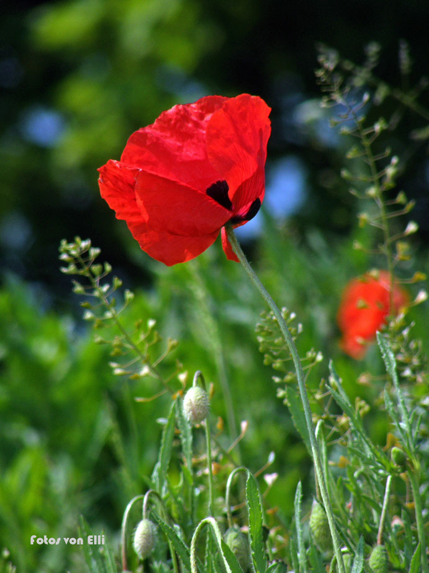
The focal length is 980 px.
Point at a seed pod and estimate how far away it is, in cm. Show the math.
Location: (320, 527)
Opposite edges: (314, 500), (325, 550)
Apparent size = sqrt((325 - 314)^2 + (550 - 500)^2) = 51 px
Real size: about 2.0 cm
Distance from the camera = focal length * real size / apparent size = 980 * 2.0 / 51 = 38.4 cm
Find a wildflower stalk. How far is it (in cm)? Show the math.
Location: (379, 204)
Opposite edges: (346, 104), (392, 314)
Apparent size = sqrt((392 - 346)^2 + (314 - 104)^2) = 215 px
Real size: about 10.1 cm
Distance from the camera = focal length * real size / apparent size = 980 * 10.1 / 215 = 46.0 cm
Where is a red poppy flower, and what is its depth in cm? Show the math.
Location: (191, 176)
Opposite edges: (131, 233), (266, 104)
Apparent size = sqrt((266 - 131)^2 + (233 - 104)^2) = 187 px
Real size: about 7.0 cm
Distance from the camera = focal length * real size / apparent size = 980 * 7.0 / 187 = 36.7 cm
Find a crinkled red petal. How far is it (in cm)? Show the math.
Location: (139, 224)
Opposite edges: (99, 169), (189, 259)
Apparent size = sqrt((189 - 99)^2 + (259 - 169)^2) = 127 px
Real size: about 4.9 cm
Distance from the camera = focal length * real size / apparent size = 980 * 4.9 / 127 = 37.8 cm
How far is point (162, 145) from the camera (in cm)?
36.7
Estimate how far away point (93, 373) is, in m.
0.698
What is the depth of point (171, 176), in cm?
36.6
